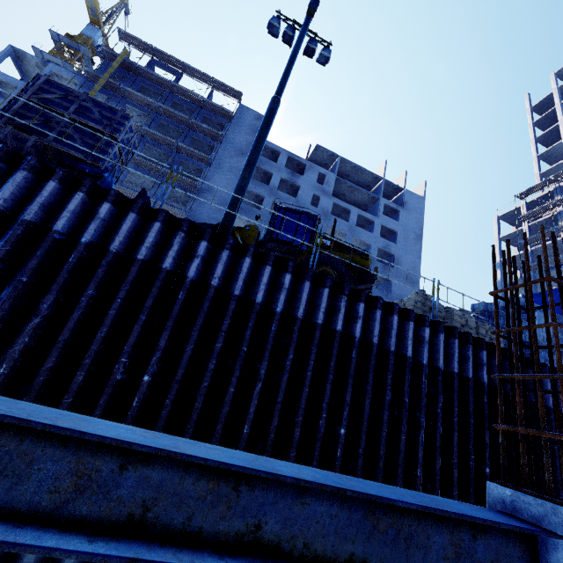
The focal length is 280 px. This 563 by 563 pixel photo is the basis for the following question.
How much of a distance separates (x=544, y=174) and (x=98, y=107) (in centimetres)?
6094

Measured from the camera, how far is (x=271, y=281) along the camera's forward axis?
21.1 ft

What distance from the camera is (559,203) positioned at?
3556cm

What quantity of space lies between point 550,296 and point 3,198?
785 cm

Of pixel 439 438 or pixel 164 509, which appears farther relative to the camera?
pixel 439 438

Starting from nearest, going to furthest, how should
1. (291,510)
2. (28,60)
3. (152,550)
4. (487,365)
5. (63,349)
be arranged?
(152,550)
(291,510)
(63,349)
(487,365)
(28,60)

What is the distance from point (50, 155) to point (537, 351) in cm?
955

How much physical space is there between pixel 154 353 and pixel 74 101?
266 inches

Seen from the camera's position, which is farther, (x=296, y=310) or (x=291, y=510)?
(x=296, y=310)

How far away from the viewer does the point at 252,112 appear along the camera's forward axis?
39.2 metres

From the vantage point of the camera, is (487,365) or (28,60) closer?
(487,365)

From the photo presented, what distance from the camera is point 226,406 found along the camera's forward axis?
524cm

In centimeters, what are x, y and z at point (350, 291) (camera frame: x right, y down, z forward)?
(174, 26, 710)

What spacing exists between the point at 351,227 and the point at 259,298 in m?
35.3

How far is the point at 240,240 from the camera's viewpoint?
10484 mm

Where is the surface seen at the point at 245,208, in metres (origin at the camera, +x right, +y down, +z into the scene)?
(-4.34, -8.84, 34.28)

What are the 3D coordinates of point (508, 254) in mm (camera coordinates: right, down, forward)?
(2221, -263, 2760)

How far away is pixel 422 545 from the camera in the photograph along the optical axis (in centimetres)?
155

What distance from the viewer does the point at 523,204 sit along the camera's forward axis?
40750 mm

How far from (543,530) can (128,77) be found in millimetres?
46519

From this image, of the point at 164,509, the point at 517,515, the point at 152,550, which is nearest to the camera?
the point at 152,550

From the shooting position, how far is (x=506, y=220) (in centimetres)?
4462

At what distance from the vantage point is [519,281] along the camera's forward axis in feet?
125
